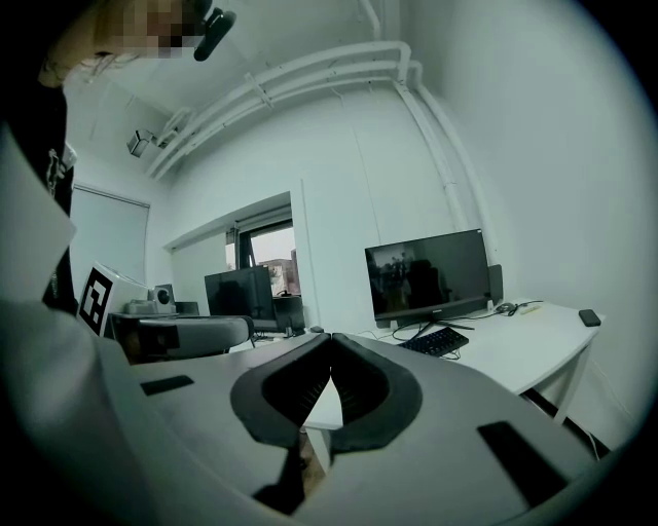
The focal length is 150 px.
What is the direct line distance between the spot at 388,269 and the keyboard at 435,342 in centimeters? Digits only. 38.6
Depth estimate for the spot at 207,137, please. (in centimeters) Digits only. 123.8
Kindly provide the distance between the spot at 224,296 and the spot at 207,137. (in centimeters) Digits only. 182.9
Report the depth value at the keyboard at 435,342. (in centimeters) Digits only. 51.6
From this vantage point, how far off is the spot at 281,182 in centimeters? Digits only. 116.8
